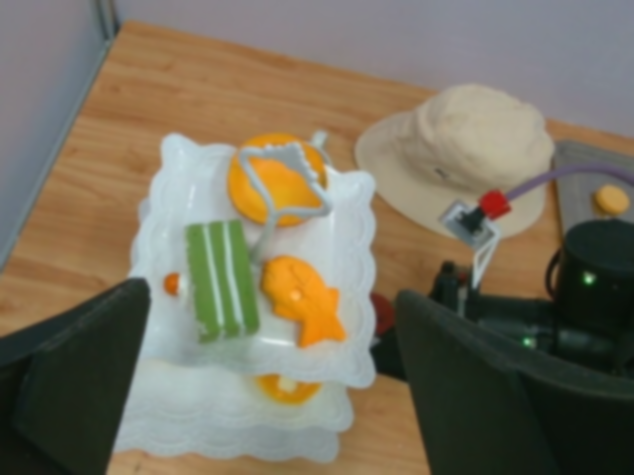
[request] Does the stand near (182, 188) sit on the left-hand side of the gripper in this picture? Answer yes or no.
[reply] Yes.
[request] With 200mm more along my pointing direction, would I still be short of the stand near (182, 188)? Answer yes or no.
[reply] No.
